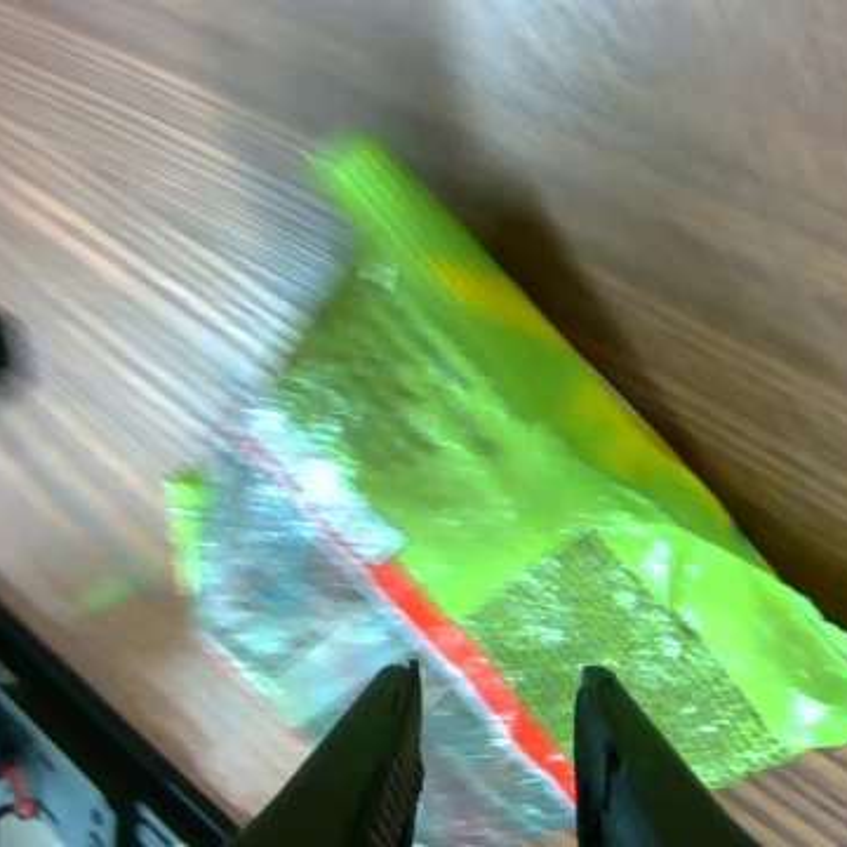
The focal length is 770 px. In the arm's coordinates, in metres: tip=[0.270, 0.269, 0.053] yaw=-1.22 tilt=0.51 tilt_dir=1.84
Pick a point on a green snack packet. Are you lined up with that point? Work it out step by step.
Green snack packet: at (563, 561)
Spot straight below the gripper: (628, 532)
Gap right in the picture ≈ -0.012 m
Gap up in the picture ≈ -0.009 m
Picture right, in the arm's axes = (cos(yaw), sin(yaw)) = (cos(-1.22), sin(-1.22)) = (0.344, -0.939)
Picture up, in the arm's axes = (-sin(yaw), cos(yaw)) = (0.939, 0.344)
Move = gap right · picture right + gap up · picture up = -0.012 · (0.344, -0.939) + (-0.009) · (0.939, 0.344) = (-0.013, 0.008) m
New position = tip + move = (0.270, 0.269) + (-0.013, 0.008) = (0.257, 0.277) m
Length of the move = √((-0.013)² + 0.008²) = 0.015 m
Lined up (within 0.02 m)? 0.015 < 0.02, so yes
